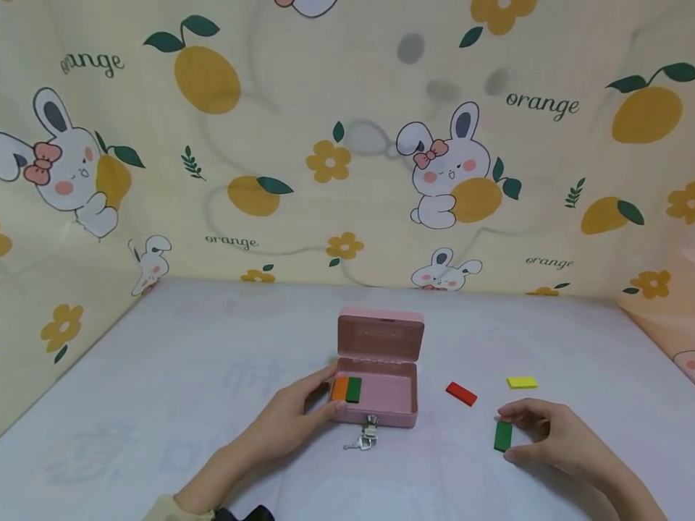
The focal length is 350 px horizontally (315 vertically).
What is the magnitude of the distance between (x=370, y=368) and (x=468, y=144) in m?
0.407

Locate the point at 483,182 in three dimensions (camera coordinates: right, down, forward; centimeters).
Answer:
(22.3, -14.3, 54.7)

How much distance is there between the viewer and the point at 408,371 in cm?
51.7

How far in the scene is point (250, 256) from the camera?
0.720m

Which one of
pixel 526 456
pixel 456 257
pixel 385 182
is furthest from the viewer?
pixel 456 257

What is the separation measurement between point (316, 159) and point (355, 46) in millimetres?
177

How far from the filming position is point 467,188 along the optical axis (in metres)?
0.559

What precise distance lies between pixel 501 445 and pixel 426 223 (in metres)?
0.391

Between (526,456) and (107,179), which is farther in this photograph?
(107,179)

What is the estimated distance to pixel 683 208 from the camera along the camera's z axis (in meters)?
0.521

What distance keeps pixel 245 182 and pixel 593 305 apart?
748mm

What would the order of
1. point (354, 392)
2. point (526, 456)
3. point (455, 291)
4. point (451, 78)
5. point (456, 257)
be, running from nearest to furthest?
point (526, 456) < point (451, 78) < point (354, 392) < point (456, 257) < point (455, 291)

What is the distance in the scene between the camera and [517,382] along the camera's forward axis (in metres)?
0.522

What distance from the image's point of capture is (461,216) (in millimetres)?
597

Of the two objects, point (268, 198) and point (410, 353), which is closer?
point (410, 353)

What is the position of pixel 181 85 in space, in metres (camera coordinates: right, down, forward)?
(-0.217, -0.257, 0.481)

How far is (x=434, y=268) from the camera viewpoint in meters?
0.702

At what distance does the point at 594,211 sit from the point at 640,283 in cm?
22.2

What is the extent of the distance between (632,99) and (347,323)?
54.5cm

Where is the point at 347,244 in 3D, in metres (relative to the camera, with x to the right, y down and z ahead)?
(0.001, -0.035, 0.669)

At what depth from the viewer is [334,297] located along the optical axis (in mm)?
732

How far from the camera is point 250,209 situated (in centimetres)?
62.7
